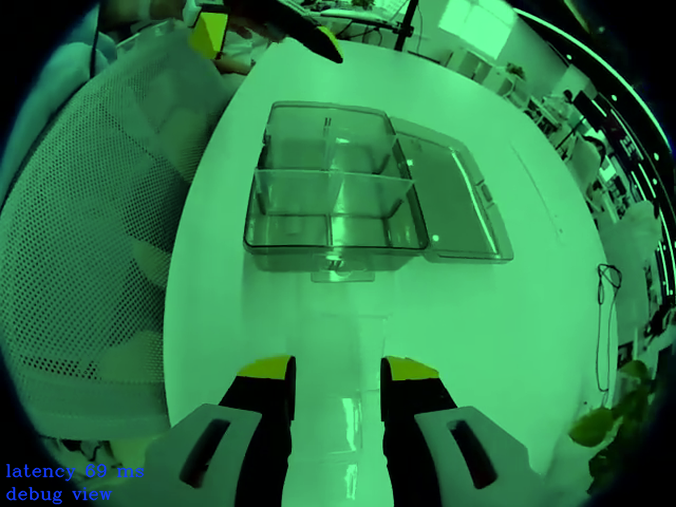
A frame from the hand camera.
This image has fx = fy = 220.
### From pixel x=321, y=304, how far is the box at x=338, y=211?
About 8 centimeters apart.

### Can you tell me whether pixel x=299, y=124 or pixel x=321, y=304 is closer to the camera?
Should be pixel x=321, y=304.

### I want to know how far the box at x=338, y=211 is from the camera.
The box at x=338, y=211 sits about 19 centimeters away.

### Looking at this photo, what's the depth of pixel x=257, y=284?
16 centimeters from the camera.

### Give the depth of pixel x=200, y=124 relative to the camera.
About 21 centimeters from the camera.

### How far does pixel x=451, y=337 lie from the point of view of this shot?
About 17 centimeters.

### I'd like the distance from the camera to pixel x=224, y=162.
Close to 20 centimeters.

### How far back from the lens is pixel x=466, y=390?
That's 15 centimeters.

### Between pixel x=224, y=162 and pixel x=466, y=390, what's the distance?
~32 centimeters

